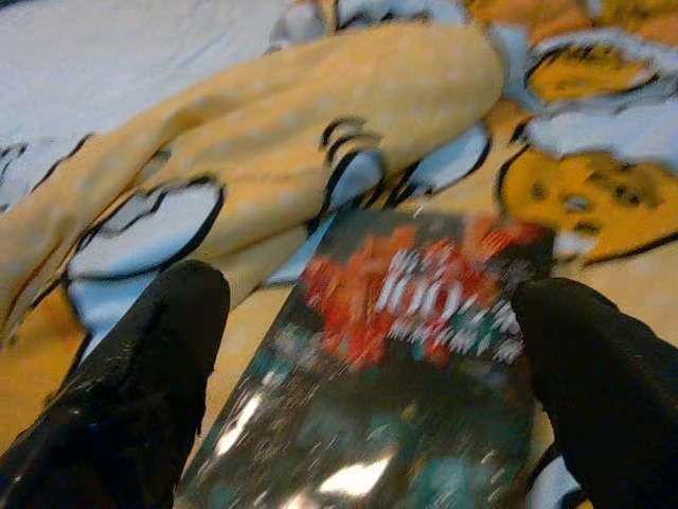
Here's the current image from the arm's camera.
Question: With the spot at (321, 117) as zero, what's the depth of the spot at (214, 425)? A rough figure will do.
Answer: -92 mm, approximately.

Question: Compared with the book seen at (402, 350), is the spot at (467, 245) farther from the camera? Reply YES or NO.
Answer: YES.

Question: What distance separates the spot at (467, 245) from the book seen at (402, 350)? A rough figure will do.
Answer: Approximately 81 mm.

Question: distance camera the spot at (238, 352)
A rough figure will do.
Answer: The camera is 251 mm from the spot at (238, 352).

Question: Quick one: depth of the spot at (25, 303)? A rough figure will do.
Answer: Estimated at 296 mm.

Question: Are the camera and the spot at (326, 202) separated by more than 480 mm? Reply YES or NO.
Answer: NO.

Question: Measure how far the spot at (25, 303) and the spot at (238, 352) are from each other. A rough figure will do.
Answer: Somewhere around 163 mm.

